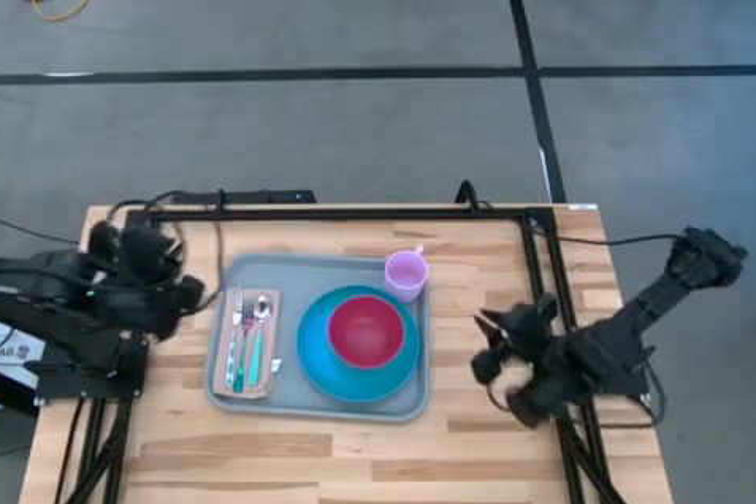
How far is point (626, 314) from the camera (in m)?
0.687
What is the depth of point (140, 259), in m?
0.678
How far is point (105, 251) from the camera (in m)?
0.722
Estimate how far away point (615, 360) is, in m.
0.667
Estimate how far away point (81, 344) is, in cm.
87.1
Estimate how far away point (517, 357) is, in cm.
80.4
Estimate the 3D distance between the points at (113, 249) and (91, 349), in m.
0.249
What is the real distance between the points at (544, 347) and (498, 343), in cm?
7.5
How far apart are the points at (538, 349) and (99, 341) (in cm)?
73.3
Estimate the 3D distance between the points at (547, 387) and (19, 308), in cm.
79.5
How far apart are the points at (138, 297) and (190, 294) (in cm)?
11.7
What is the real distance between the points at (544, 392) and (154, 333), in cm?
52.6
